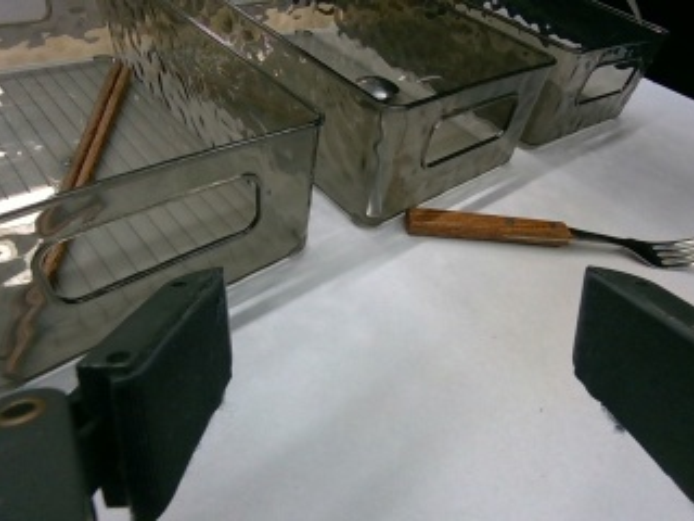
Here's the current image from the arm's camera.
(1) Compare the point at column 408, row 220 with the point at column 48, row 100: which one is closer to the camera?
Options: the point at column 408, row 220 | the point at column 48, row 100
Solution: the point at column 408, row 220
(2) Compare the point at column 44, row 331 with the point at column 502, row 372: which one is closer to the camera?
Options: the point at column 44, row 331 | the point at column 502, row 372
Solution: the point at column 44, row 331
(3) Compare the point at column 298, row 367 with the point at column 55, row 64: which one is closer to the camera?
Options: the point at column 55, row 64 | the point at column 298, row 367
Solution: the point at column 298, row 367
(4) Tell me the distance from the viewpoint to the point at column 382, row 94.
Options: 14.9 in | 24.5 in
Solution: 14.9 in
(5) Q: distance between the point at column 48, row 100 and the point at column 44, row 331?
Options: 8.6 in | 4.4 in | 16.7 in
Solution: 8.6 in
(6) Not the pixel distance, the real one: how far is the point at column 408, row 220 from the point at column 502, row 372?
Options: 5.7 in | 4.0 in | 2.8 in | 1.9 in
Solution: 4.0 in
